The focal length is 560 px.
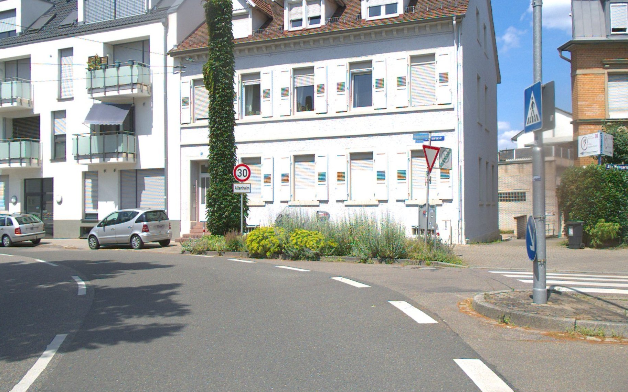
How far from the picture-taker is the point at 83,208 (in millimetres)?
28513

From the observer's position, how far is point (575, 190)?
65.1 feet

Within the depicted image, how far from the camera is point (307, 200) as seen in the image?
23.8 m

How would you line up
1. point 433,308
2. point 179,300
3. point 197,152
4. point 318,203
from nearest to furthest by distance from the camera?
point 433,308 → point 179,300 → point 318,203 → point 197,152

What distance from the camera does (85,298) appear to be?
352 inches

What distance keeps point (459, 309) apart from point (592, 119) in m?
18.8

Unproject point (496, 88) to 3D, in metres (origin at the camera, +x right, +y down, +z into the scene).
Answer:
(10.39, -5.82, 31.46)

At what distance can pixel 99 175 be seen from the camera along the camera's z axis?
28.0 metres

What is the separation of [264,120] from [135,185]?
7.69 metres

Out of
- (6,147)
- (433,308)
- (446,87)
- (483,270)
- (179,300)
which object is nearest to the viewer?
(433,308)

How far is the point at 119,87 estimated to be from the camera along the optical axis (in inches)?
1037

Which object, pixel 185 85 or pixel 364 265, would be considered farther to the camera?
pixel 185 85

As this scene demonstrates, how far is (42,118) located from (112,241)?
10.5 metres

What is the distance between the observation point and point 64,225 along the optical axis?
28943 millimetres

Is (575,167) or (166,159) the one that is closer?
(575,167)

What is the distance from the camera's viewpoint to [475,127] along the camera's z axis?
23894 millimetres

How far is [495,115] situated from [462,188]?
1120 centimetres

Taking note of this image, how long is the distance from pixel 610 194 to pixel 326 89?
11439 millimetres

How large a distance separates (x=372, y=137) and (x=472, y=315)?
1576cm

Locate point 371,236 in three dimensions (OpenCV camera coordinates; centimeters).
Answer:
(156, 106, 1516)

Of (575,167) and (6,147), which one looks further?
(6,147)

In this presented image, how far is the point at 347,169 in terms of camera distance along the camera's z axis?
23.0 metres

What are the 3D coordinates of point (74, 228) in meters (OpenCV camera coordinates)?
(-12.27, 1.61, 28.60)
